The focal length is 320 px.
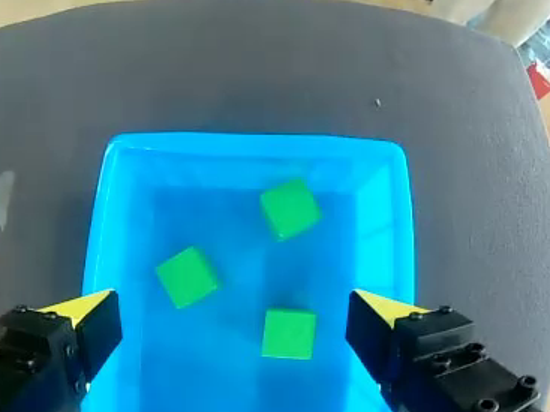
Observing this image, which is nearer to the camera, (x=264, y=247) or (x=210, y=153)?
(x=210, y=153)

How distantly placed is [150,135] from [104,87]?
0.481 ft

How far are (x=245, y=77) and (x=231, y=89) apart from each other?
17 millimetres

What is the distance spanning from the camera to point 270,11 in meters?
0.272

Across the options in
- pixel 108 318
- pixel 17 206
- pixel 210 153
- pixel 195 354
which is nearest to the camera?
pixel 108 318

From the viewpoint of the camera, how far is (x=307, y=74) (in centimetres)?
25.5

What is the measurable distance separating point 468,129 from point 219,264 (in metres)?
0.246

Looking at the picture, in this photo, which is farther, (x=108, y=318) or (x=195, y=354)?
(x=195, y=354)

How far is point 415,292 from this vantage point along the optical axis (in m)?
0.215

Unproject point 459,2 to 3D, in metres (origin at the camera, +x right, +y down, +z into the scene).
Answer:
(0.871, -0.897, 1.039)

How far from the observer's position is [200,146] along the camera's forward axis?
16.1 centimetres

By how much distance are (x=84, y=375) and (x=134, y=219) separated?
0.461 feet

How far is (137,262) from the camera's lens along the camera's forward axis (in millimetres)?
205

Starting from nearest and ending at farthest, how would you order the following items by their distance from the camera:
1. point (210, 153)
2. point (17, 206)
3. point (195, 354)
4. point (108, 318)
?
1. point (108, 318)
2. point (210, 153)
3. point (195, 354)
4. point (17, 206)

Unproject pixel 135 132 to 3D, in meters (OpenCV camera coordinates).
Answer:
(-0.115, -0.060, 0.240)

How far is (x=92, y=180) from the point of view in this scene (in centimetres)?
22.9

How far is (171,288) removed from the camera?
0.614 ft

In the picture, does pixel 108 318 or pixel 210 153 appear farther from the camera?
pixel 210 153

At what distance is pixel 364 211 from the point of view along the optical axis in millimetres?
210

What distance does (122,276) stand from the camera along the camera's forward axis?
7.25 inches

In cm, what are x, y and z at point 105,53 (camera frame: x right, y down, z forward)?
(-17.0, -15.4, 26.1)

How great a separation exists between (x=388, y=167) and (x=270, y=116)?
0.113 meters

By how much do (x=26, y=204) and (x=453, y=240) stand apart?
36.9cm
